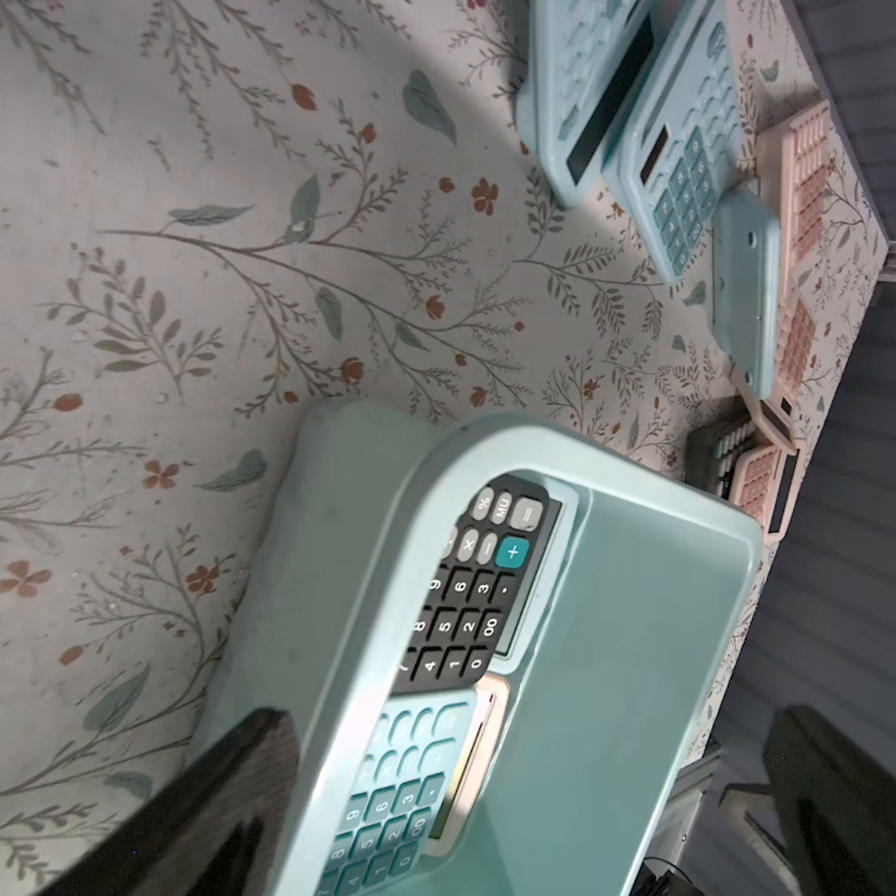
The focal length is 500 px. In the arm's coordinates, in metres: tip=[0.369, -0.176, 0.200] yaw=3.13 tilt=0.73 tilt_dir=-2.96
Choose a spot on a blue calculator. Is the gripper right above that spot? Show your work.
Blue calculator: at (672, 157)
Going straight down, the gripper lands at: (419, 626)
Gap right in the picture ~ 0.244 m
Gap up in the picture ~ 0.133 m
Picture right, in the arm's axes = (cos(yaw), sin(yaw)) = (cos(3.13), sin(3.13)) = (-1.000, 0.012)
Picture up, in the arm's axes = (-sin(yaw), cos(yaw)) = (-0.012, -1.000)
Move = gap right * picture right + gap up * picture up = 0.244 * (-1.000, 0.012) + 0.133 * (-0.012, -1.000) = (-0.246, -0.130) m
New position = tip + move = (0.369, -0.176) + (-0.246, -0.130) = (0.123, -0.306) m
Length of the move = sqrt((-0.246)**2 + (-0.130)**2) = 0.278 m
Lined up (within 0.02 m)? 0.278 >= 0.02, so no
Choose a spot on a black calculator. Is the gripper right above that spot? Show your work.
Black calculator: at (498, 539)
Going straight down, the gripper lands at: (419, 626)
Gap right in the picture ~ 0.092 m
Gap up in the picture ~ -0.047 m, ignoring height (the point only appears above the landing spot because of the viewpoint)
Picture right, in the arm's axes = (cos(yaw), sin(yaw)) = (cos(3.13), sin(3.13)) = (-1.000, 0.012)
Picture up, in the arm's axes = (-sin(yaw), cos(yaw)) = (-0.012, -1.000)
Move = gap right * picture right + gap up * picture up = 0.092 * (-1.000, 0.012) + (-0.047) * (-0.012, -1.000) = (-0.091, 0.048) m
New position = tip + move = (0.369, -0.176) + (-0.091, 0.048) = (0.278, -0.128) m
Length of the move = sqrt((-0.091)**2 + 0.048**2) = 0.103 m
Lined up (within 0.02 m)? 0.103 >= 0.02, so no
